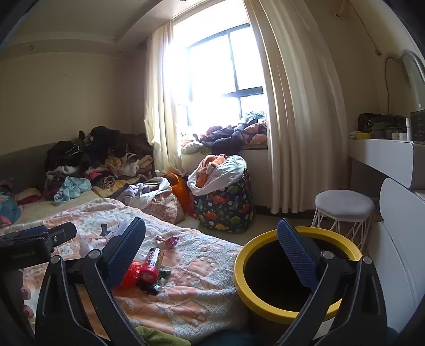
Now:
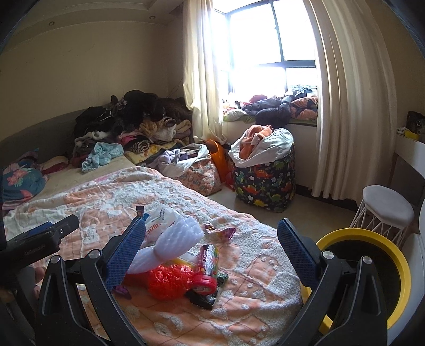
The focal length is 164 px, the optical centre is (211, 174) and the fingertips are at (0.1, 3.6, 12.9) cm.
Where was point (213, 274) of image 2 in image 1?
[155, 265]
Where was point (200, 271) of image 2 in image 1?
[145, 263]
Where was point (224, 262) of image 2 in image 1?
[169, 263]
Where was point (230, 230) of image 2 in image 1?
[173, 238]
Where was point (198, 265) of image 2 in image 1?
[145, 260]
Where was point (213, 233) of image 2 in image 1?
[162, 243]
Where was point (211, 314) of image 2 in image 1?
[157, 298]
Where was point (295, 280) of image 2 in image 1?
[231, 274]
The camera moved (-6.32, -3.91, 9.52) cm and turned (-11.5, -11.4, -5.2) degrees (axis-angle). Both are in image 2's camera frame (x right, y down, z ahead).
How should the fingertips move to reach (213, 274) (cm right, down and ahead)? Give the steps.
Match in image 1: (155, 265)
Lens distortion: significant, but it mostly cancels in the depth
Corrected for the turn = (155, 265) rotated by (11.5, 11.4, 5.2) degrees = (187, 219)
Disparity in y = 219 - 274 = -55 px
Pixels from centre = 219 - 174 = 45 px
Depth = (focal length * move down - pixels from centre * move ahead) / disparity = (164 * (-3.91) - 45 * 9.52) / (-55) = (-641.24 - 428.4) / (-55) = -1069.64 / (-55) = 19.4 cm
Right of the camera ~ 0.3 cm
Down from the camera ~ 13.5 cm
Offset = (right, down, depth) - fingertips = (0.3, 13.5, 19.4) - (0.1, 3.6, 12.9) = (0.2, 9.9, 6.5) cm
If I closed now, would that point be between the fingertips? no
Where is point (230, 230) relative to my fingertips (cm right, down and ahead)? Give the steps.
Match in image 1: (173, 238)
Lens distortion: too large to triangulate
Depth ~ 30.9 cm
Right of the camera ~ 3.7 cm
Down from the camera ~ 10.9 cm
Offset = (right, down, depth) - fingertips = (3.7, 10.9, 30.9) - (0.1, 3.6, 12.9) = (3.6, 7.3, 18.0) cm
If I closed now, would that point be between the fingertips? no
